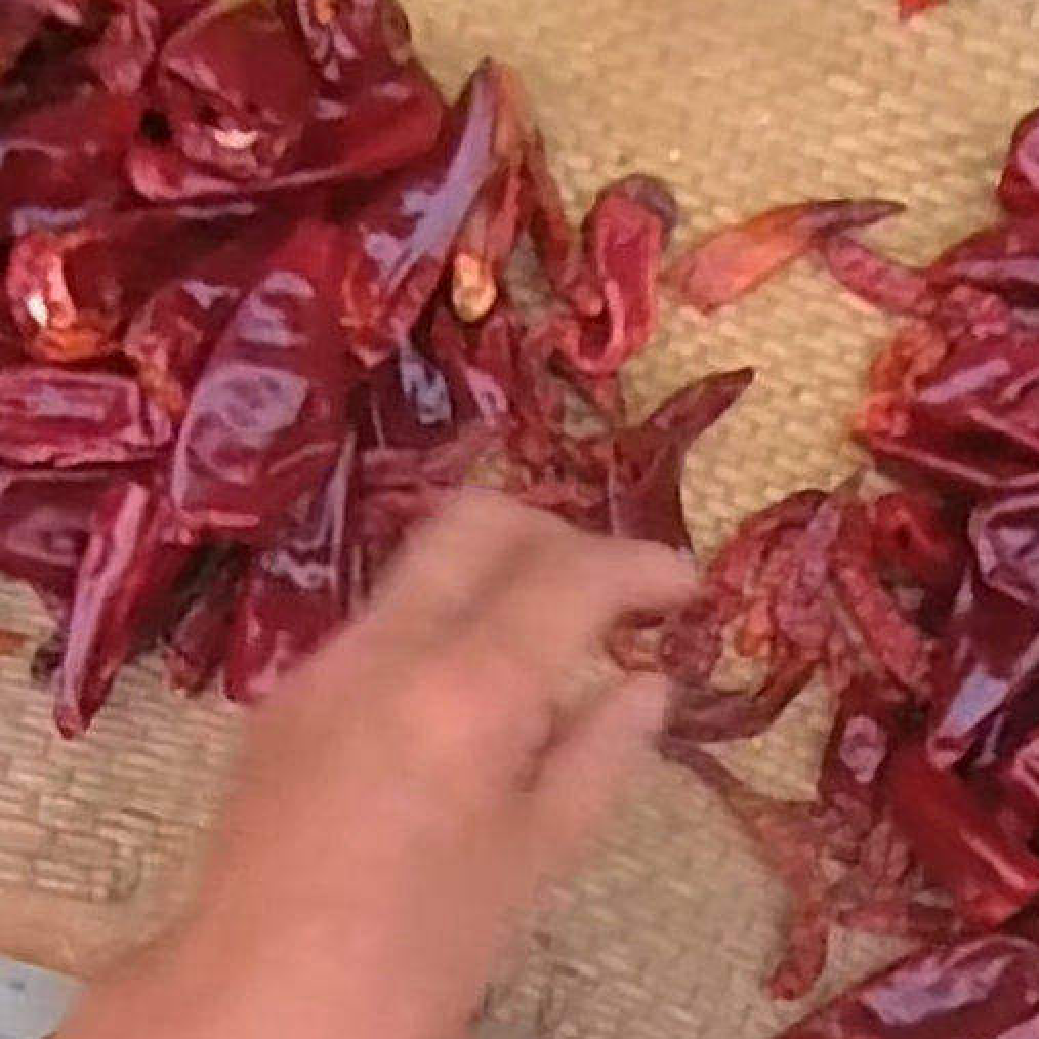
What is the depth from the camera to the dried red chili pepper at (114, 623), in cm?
37.9
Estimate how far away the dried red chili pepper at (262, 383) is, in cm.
37.8
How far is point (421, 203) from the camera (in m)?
0.398
